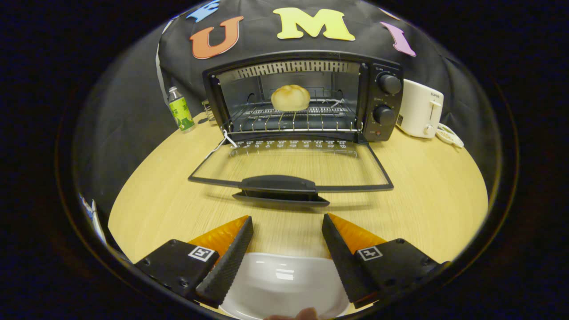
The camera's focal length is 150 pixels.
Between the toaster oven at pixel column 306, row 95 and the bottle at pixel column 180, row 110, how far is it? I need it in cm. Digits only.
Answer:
41.5
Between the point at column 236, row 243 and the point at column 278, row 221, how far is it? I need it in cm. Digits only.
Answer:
7.5
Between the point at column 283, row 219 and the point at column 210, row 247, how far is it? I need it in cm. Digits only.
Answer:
9.9
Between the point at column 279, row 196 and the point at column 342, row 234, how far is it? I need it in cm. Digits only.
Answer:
7.9
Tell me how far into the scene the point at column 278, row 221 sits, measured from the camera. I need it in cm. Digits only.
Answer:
16.0
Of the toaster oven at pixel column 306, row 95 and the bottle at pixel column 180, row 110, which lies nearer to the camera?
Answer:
toaster oven
